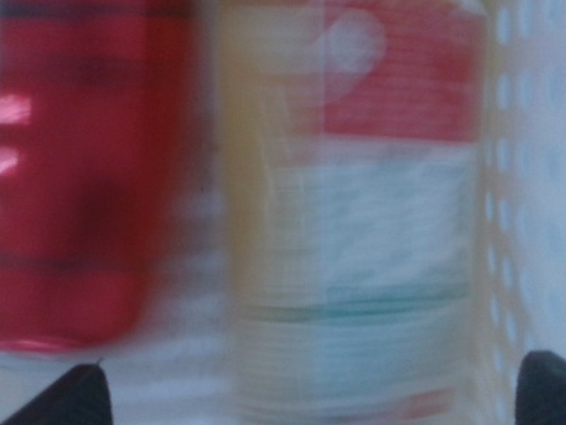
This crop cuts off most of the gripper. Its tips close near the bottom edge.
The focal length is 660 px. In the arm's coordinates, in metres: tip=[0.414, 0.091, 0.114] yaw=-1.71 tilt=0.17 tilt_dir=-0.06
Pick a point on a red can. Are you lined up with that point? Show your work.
Red can: at (62, 166)
Spot straight below the gripper: (308, 296)
Offset right in the picture ≈ -0.067 m
Offset up in the picture ≈ 0.039 m
Picture right, in the arm's axes = (cos(yaw), sin(yaw)) = (cos(-1.71), sin(-1.71)) = (-0.139, -0.990)
Picture up, in the arm's axes = (-sin(yaw), cos(yaw)) = (0.990, -0.139)
Move = offset right × picture right + offset up × picture up = -0.067 × (-0.139, -0.990) + 0.039 × (0.990, -0.139) = (0.048, 0.061) m
New position = tip + move = (0.414, 0.091) + (0.048, 0.061) = (0.462, 0.152) m
Distance to move = √(0.048² + 0.061²) = 0.078 m
Lined up (within 0.02 m)? 0.078 ≥ 0.02, so no
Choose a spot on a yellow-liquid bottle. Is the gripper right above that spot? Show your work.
Yellow-liquid bottle: at (357, 226)
Spot straight below the gripper: (308, 296)
Offset right in the picture ≈ 0.014 m
Offset up in the picture ≈ 0.019 m
Picture right, in the arm's axes = (cos(yaw), sin(yaw)) = (cos(-1.71), sin(-1.71)) = (-0.139, -0.990)
Picture up, in the arm's axes = (-sin(yaw), cos(yaw)) = (0.990, -0.139)
Move = offset right × picture right + offset up × picture up = 0.014 × (-0.139, -0.990) + 0.019 × (0.990, -0.139) = (0.017, -0.017) m
New position = tip + move = (0.414, 0.091) + (0.017, -0.017) = (0.431, 0.074) m
Distance to move = √(0.017² + (-0.017)²) = 0.024 m
Lined up (within 0.02 m)? 0.024 ≥ 0.02, so no
